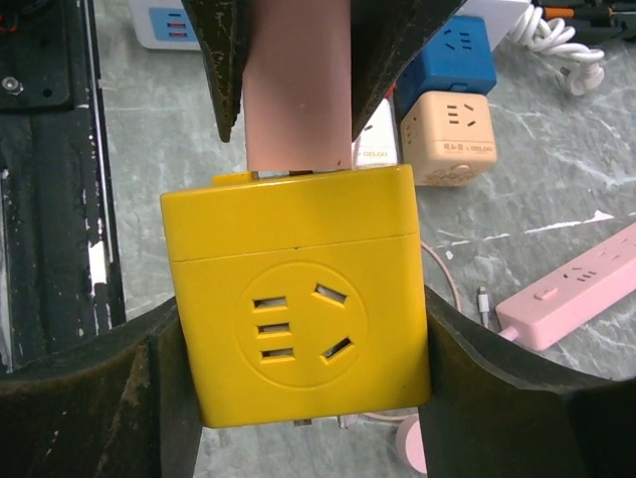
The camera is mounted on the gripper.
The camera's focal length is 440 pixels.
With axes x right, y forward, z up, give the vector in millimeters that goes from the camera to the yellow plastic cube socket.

(-8, 98, -4)

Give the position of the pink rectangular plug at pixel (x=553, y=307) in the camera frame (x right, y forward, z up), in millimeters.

(168, 329, -55)

